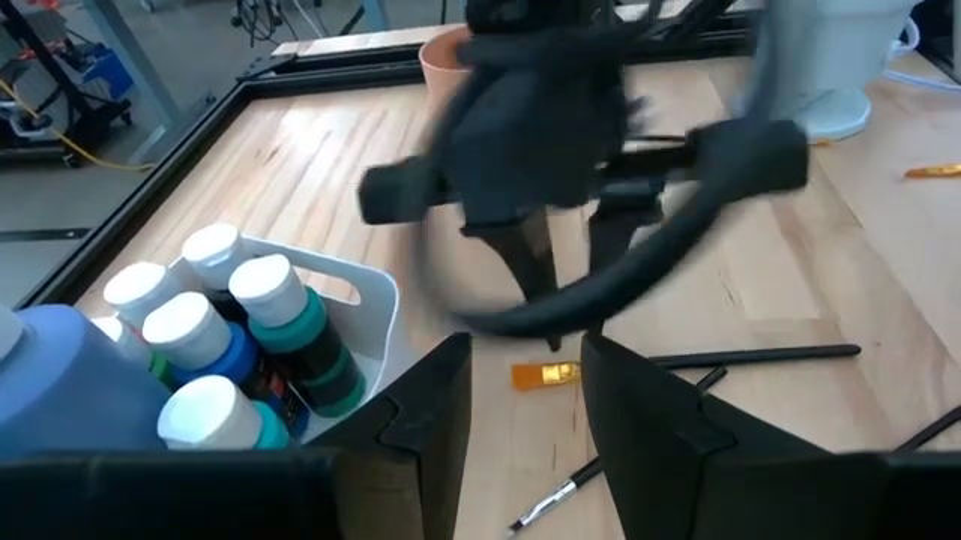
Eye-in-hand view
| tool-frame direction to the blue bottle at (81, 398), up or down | Down |
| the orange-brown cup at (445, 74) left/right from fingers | Left: 3.3 centimeters |
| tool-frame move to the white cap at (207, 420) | Left: 10.3 centimeters, down: 4.6 centimeters, forward: 3.8 centimeters |
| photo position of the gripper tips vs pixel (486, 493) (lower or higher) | Higher |
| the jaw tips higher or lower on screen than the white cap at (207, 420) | Higher |
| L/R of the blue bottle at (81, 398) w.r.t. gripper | Left |
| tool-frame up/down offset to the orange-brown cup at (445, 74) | Up: 6.8 centimeters |
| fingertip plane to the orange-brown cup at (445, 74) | 20.3 centimeters |
